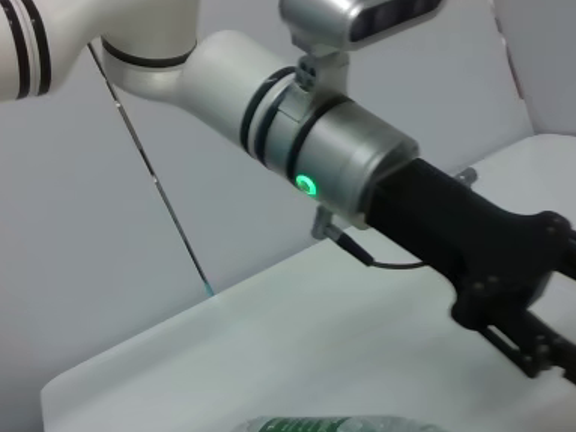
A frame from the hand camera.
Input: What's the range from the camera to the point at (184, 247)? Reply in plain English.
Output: Close to 0.913 m.
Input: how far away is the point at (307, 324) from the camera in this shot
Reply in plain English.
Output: About 0.769 m.
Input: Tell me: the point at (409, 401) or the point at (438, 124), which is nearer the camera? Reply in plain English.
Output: Should be the point at (409, 401).
